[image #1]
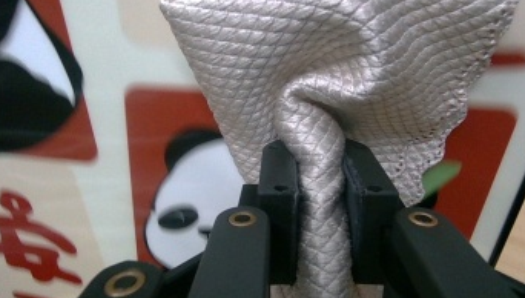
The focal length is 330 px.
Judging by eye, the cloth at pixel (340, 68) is 8.7 cm from the camera.
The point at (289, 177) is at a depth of 8.0 cm.
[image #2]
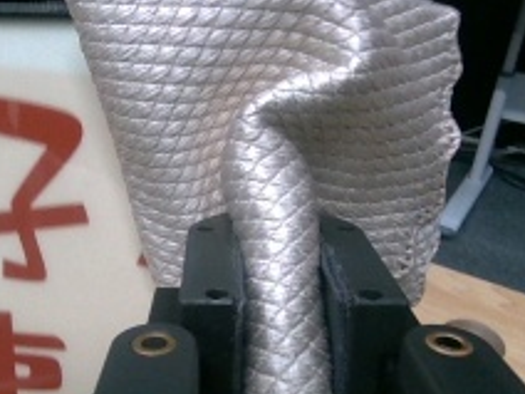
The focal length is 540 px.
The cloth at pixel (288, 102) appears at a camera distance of 9.2 cm.
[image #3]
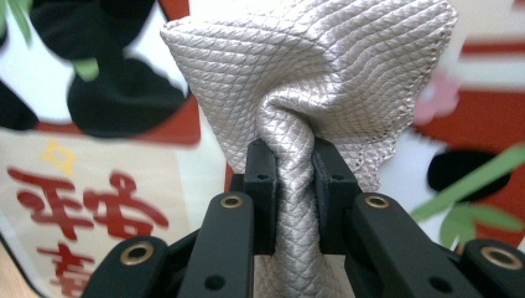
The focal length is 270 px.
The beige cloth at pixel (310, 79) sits 8.7 cm from the camera.
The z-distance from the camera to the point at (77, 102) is 12.6 cm.
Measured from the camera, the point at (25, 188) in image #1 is 14.6 cm away.
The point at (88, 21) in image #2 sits 8.7 cm from the camera.
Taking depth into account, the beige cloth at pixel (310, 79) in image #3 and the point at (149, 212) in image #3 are 11.9 cm apart.
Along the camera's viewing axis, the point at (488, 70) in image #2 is 183.1 cm out.
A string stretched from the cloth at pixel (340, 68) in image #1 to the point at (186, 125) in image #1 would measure 6.0 cm.
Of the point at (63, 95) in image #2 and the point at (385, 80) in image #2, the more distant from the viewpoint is the point at (63, 95) in image #2.
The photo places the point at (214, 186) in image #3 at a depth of 13.6 cm.
